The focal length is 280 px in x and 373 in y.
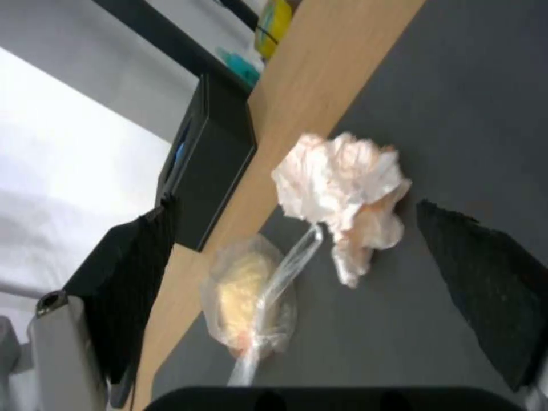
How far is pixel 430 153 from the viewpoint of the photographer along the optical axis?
0.207 metres

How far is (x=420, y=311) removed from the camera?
0.601 feet

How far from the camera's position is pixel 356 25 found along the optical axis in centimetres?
32.3

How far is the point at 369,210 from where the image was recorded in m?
0.204

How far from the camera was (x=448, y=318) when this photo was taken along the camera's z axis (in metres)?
0.170

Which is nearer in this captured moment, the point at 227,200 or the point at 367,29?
the point at 367,29

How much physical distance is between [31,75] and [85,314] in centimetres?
57.4

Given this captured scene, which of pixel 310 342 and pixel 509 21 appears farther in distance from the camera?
pixel 310 342

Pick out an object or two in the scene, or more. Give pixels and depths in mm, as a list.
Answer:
- crumpled tissue (342, 188): 238 mm

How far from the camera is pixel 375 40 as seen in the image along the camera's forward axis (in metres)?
0.290

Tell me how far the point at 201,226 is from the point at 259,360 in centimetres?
26.6

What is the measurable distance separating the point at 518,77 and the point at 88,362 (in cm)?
23.9

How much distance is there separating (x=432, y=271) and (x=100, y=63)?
2.126 ft

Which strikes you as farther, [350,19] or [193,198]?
[193,198]

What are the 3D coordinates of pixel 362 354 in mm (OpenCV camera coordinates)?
(66, 84, 208)

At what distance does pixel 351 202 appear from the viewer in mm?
194

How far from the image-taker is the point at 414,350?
0.590 feet

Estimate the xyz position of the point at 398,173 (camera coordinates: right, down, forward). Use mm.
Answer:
(95, -18, 214)
